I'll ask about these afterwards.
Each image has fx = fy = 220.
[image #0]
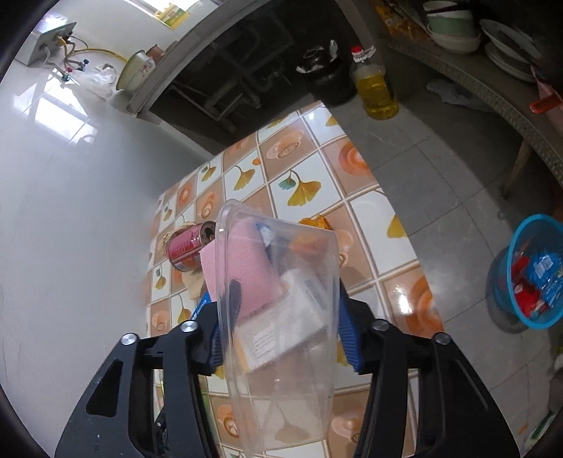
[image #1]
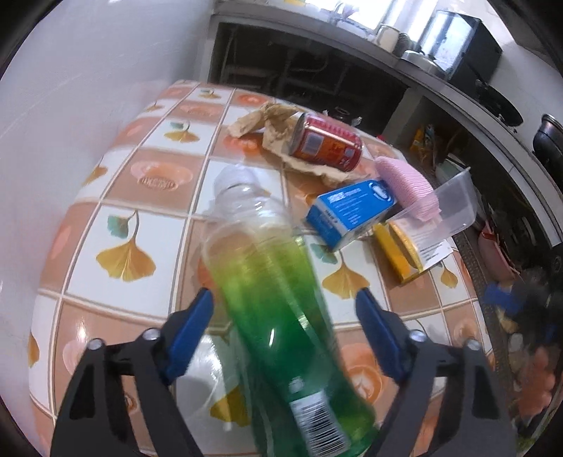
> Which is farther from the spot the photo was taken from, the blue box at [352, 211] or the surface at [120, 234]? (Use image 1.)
The blue box at [352, 211].
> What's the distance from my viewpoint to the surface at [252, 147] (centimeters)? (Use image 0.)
Roughly 39.8 centimeters.
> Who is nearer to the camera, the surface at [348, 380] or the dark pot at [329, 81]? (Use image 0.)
The surface at [348, 380].
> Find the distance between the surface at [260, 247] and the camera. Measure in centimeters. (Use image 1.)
Roughly 11.1 centimeters.
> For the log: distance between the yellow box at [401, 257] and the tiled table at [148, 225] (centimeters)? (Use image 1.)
Roughly 25.0 centimeters.
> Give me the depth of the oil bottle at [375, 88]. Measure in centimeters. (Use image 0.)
Roughly 69.8 centimeters.
